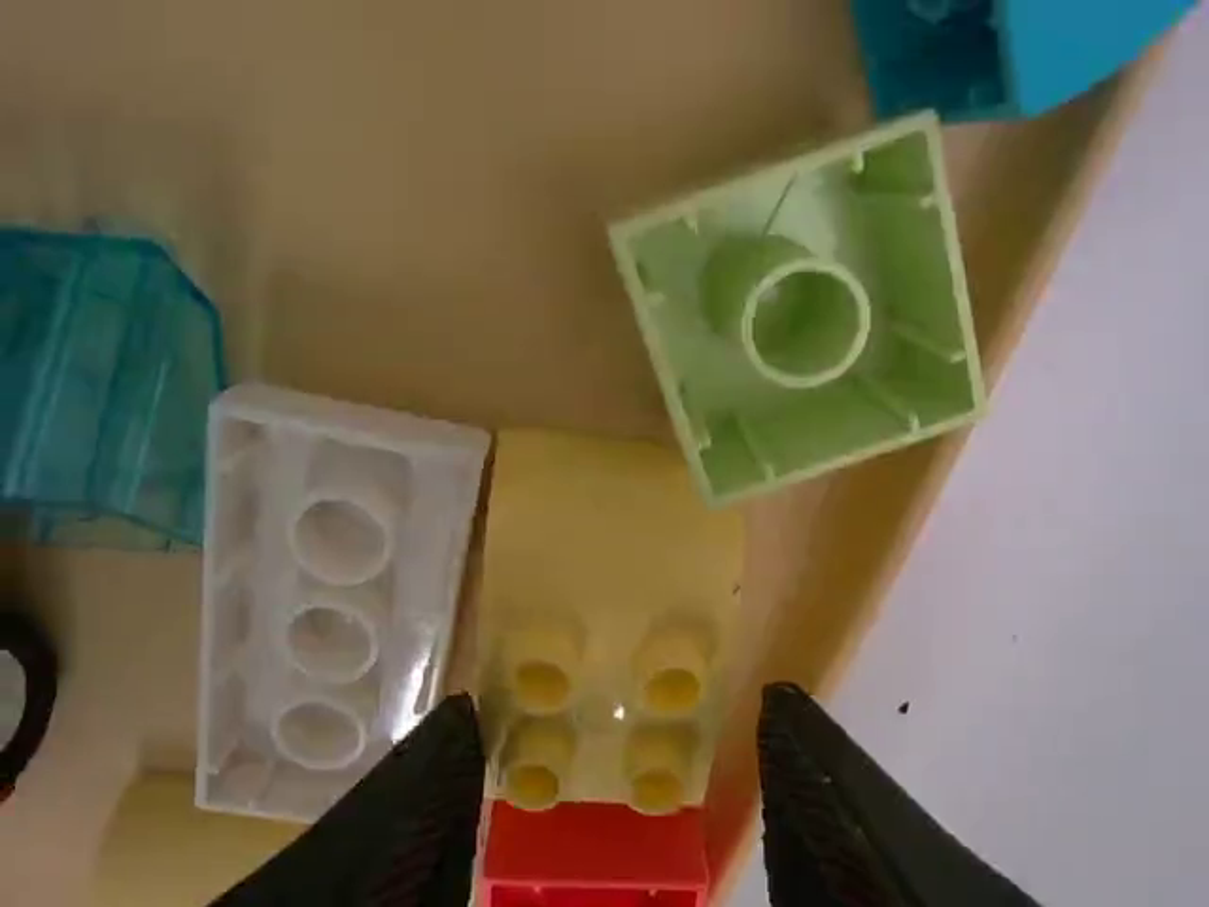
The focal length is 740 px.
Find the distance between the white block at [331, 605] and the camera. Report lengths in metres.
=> approx. 0.098 metres
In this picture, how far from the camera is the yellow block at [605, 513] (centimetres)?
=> approx. 8.5 centimetres
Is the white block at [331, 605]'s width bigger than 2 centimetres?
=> yes
